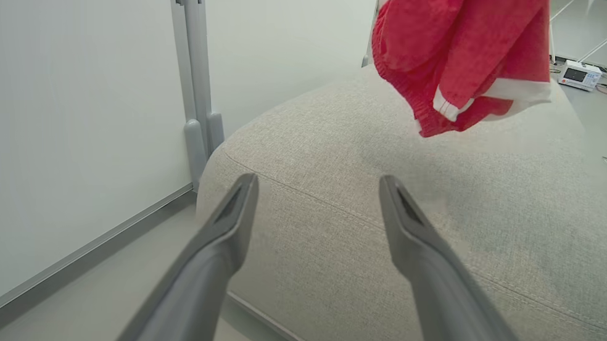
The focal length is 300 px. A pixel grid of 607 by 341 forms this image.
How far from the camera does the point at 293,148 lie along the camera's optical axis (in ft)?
1.253

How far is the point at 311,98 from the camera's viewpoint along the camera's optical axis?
51.9 cm

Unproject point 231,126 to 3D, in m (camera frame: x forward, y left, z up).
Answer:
(0.785, 0.185, 0.115)

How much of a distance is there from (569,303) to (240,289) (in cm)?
37.1

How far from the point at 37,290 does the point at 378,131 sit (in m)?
0.670

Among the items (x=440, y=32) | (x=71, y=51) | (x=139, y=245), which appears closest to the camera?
(x=440, y=32)

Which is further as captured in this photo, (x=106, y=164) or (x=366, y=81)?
(x=366, y=81)

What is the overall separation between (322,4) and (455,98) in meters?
0.832

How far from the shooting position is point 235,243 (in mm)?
82

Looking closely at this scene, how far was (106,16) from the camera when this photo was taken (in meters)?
0.447

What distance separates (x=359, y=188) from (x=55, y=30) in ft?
1.503

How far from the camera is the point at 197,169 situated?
2.337ft

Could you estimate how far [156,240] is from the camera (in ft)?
2.199

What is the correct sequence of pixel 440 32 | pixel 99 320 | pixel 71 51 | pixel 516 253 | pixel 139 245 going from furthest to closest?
pixel 139 245 → pixel 99 320 → pixel 71 51 → pixel 516 253 → pixel 440 32

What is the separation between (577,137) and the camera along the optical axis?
0.456 meters

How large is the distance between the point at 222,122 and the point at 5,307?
0.545m

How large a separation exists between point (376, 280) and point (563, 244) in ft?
0.591

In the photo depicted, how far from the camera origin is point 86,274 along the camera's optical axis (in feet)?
1.907

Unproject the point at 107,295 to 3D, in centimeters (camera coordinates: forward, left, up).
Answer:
(55.2, 36.3, -23.1)

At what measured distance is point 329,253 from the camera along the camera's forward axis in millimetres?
318

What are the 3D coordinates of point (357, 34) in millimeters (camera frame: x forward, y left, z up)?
(1243, -229, 570)

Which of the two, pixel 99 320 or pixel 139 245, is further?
pixel 139 245

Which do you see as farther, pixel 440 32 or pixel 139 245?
pixel 139 245
